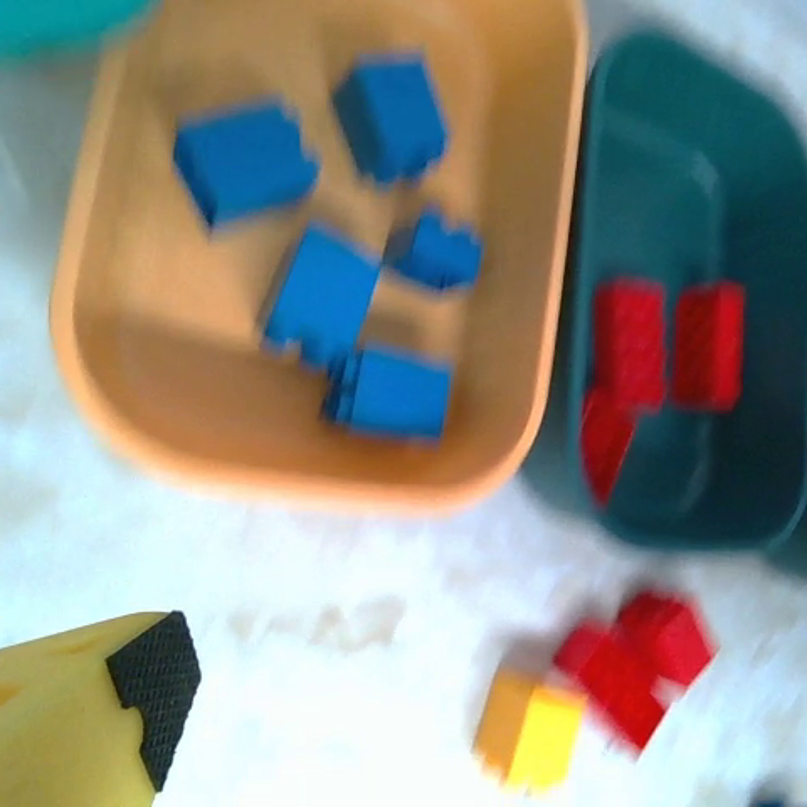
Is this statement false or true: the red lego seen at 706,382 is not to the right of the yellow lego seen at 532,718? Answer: false
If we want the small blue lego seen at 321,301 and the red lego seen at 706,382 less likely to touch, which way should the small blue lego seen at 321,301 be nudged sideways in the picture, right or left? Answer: left
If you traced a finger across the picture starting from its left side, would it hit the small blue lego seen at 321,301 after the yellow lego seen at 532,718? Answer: no
